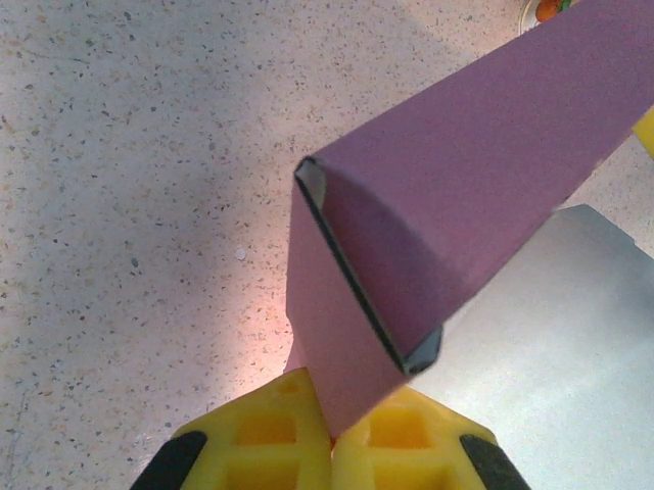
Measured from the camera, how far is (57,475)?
22.4cm

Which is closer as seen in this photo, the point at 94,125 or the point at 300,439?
the point at 300,439

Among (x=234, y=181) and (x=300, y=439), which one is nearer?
(x=300, y=439)

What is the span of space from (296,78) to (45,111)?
15.1 cm

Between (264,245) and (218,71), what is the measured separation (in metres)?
0.12

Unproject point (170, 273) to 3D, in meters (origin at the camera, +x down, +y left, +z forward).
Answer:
(0.018, 0.097, 0.245)

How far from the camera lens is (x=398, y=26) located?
1.018 feet

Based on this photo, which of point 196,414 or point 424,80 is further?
point 424,80

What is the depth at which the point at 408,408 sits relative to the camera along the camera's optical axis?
0.231ft

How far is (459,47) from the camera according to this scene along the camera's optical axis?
0.34 m

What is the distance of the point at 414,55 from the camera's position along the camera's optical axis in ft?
1.05

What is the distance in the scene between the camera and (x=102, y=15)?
21.9 centimetres

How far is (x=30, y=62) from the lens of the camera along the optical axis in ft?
0.68

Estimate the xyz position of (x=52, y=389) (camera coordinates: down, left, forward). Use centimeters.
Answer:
(8.1, 15.3, 22.0)

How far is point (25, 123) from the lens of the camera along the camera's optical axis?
8.13 inches

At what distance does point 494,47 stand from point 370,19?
136 mm

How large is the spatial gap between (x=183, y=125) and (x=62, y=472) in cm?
21.3
